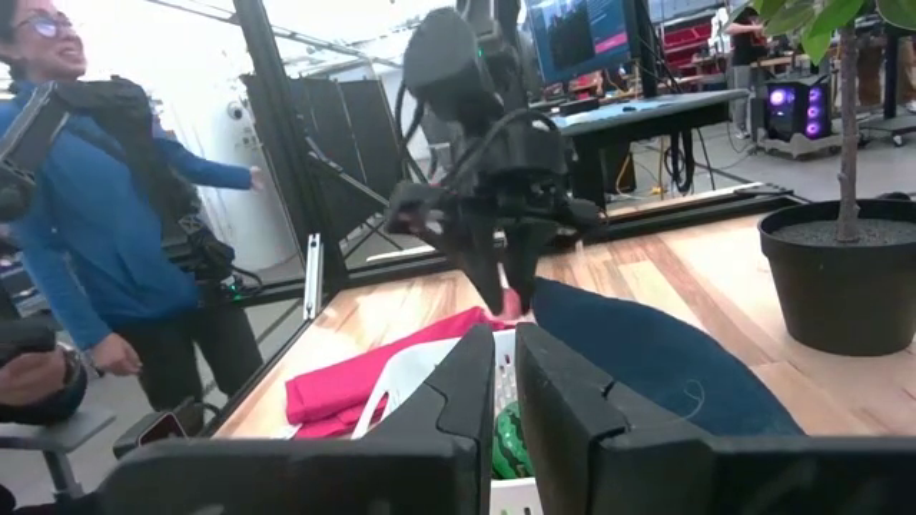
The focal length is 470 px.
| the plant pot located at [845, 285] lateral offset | 27.7 cm right |
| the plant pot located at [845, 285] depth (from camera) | 34.3 cm |
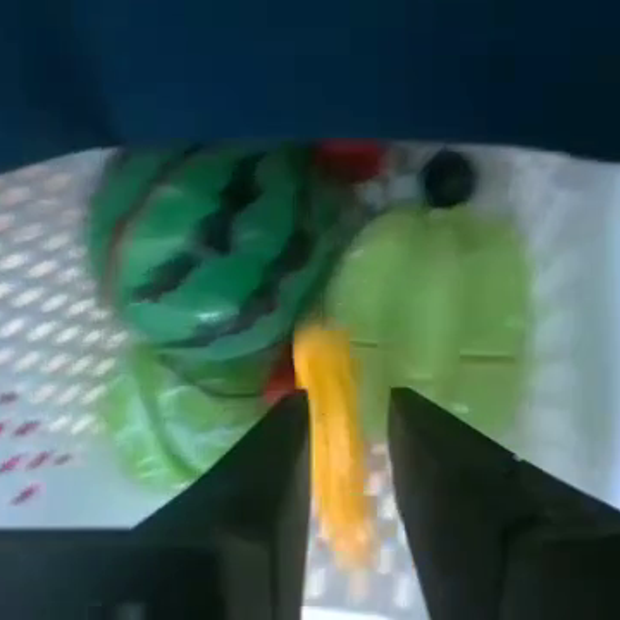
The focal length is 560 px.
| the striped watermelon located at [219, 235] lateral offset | 2.7 cm left |
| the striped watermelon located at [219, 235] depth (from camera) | 12.2 cm |
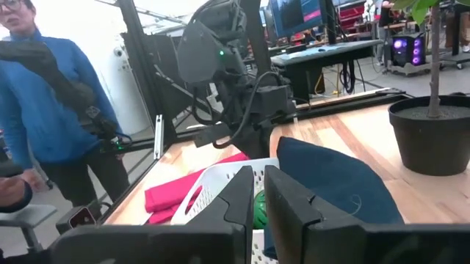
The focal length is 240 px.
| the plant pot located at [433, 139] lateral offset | 27.6 cm right |
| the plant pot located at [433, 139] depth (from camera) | 34.1 cm |
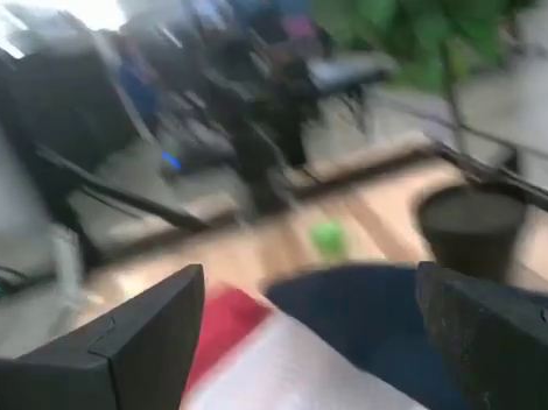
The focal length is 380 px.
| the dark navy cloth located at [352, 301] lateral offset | 5.8 cm right |
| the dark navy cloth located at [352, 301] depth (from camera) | 33.4 cm |
